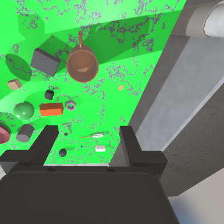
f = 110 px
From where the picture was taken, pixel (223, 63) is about 15.3 inches away.
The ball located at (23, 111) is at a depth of 14.4 inches.
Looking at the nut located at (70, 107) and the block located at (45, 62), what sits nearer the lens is the block.
